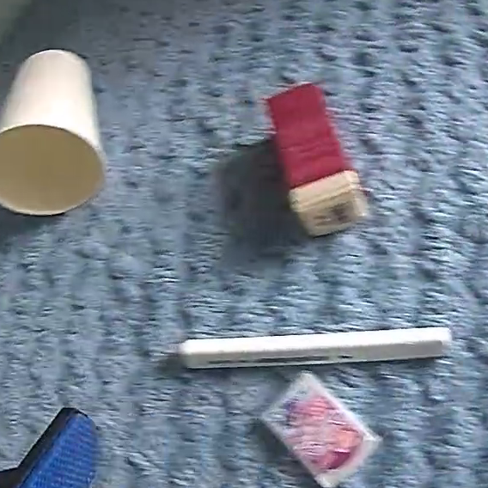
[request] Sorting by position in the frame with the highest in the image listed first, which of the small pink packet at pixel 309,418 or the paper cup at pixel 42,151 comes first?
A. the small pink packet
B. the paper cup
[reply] B
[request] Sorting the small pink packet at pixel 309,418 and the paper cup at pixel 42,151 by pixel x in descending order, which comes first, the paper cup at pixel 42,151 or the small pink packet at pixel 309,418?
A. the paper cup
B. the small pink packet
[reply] B
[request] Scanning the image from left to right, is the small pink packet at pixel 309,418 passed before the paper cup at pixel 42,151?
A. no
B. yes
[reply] A
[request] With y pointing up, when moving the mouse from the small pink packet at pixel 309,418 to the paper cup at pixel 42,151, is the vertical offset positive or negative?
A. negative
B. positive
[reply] B
